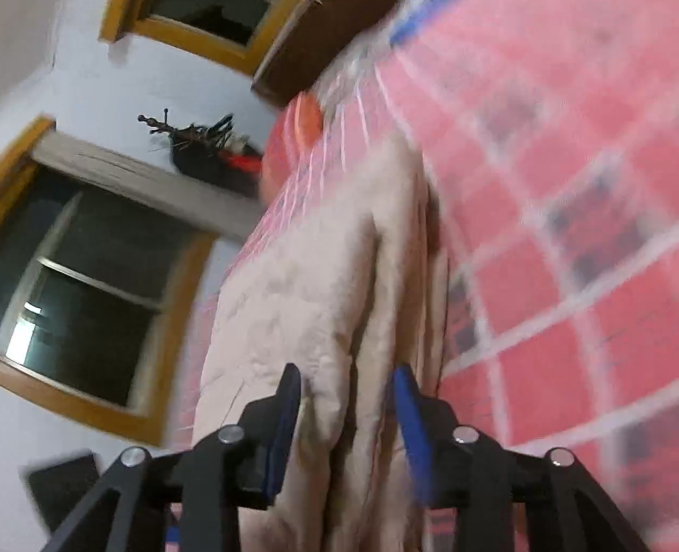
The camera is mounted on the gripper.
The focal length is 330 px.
farther from viewpoint point column 395, row 513 vs point column 75, row 176 ... point column 75, row 176
point column 596, row 127 camera depth (centimeters) ... 11.7
distance from camera to point column 320, row 501 (centimeters) ... 11.1
